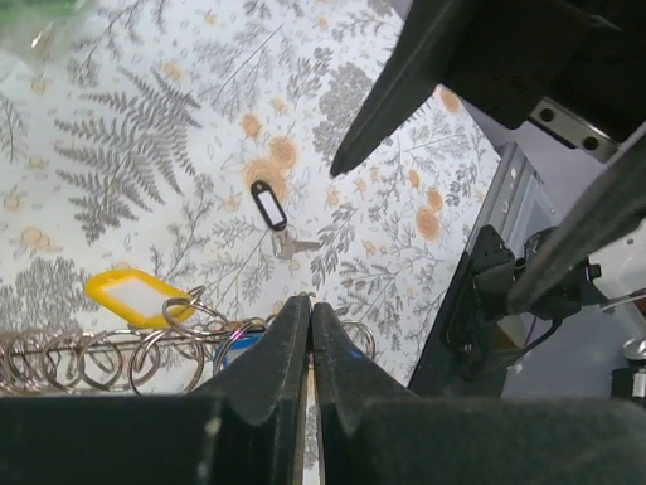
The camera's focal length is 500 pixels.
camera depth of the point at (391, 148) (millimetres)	574
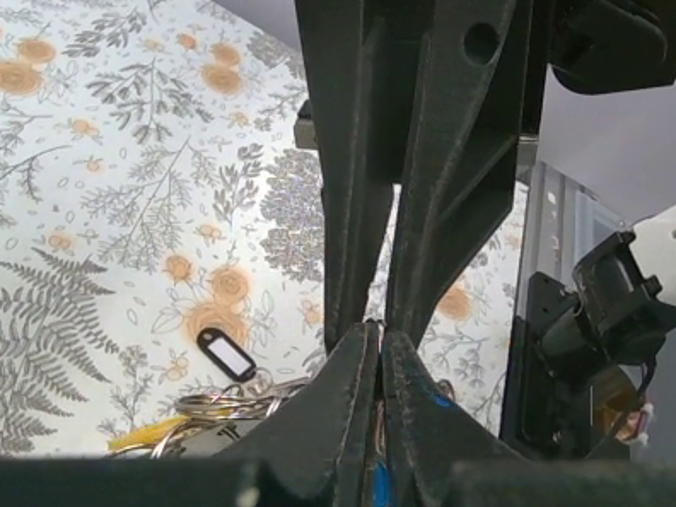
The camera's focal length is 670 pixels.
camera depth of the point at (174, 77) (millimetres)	626
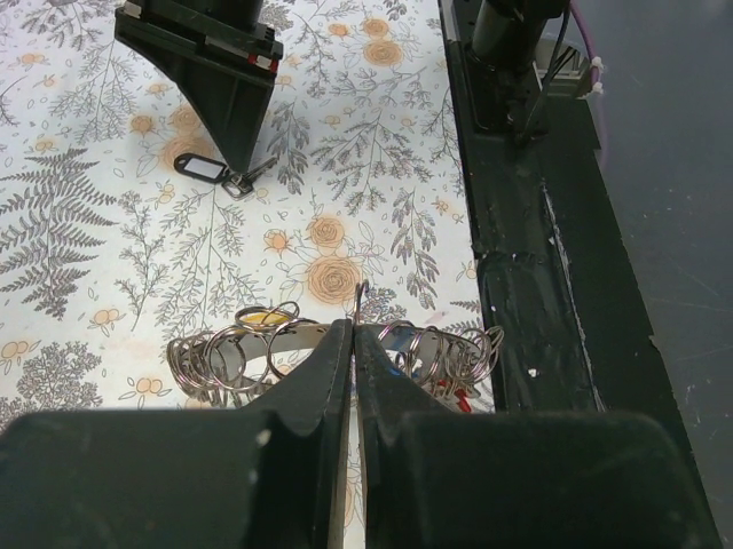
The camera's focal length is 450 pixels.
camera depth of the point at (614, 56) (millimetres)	467
